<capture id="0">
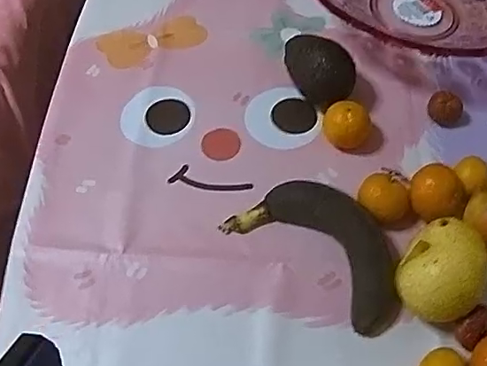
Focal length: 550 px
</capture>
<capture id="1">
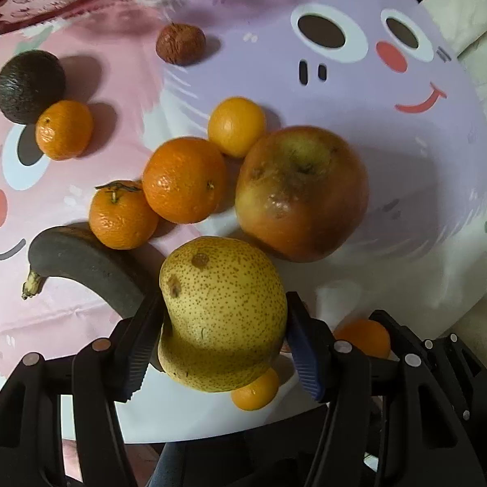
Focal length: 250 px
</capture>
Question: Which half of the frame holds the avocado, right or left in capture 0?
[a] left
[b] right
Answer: b

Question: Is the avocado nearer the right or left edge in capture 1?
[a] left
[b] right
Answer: a

